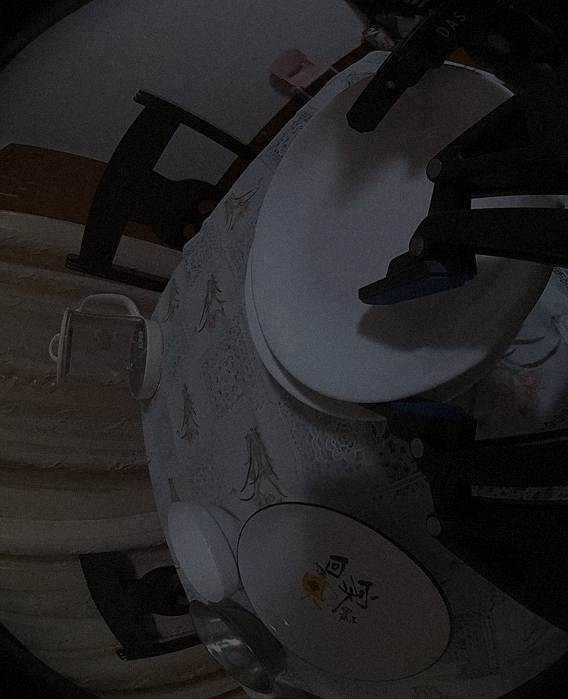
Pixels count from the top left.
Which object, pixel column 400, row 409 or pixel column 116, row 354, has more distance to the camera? pixel column 116, row 354
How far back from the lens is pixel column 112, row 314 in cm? about 40.5 cm
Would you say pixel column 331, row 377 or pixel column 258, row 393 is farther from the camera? pixel column 258, row 393
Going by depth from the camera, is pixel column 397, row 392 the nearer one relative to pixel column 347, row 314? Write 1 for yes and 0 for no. 1
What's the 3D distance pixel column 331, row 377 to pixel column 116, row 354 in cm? about 42.8 cm
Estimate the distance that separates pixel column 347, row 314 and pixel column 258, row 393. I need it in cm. about 11.2 cm
